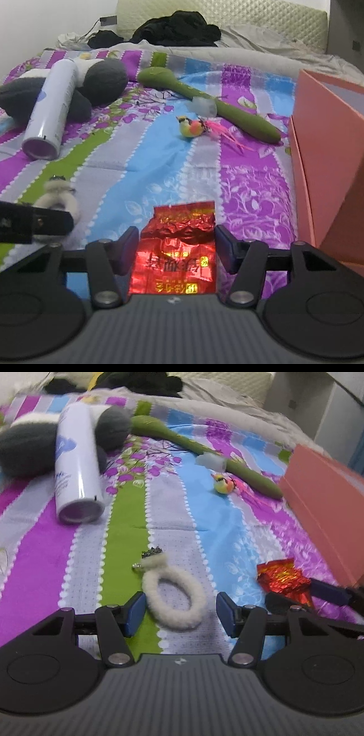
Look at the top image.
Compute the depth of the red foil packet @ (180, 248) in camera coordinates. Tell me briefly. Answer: I'd estimate 14.1 cm.
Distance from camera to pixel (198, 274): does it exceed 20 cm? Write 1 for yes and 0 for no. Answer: 0
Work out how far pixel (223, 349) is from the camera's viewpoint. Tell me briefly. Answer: It's 4.3 cm away.
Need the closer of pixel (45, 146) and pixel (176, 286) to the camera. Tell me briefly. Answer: Pixel (176, 286) is closest.
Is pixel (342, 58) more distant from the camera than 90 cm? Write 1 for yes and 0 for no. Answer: 1
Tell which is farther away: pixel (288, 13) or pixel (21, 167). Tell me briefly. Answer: Pixel (288, 13), by depth.
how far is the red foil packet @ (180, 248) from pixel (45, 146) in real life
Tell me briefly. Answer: 25.1 cm
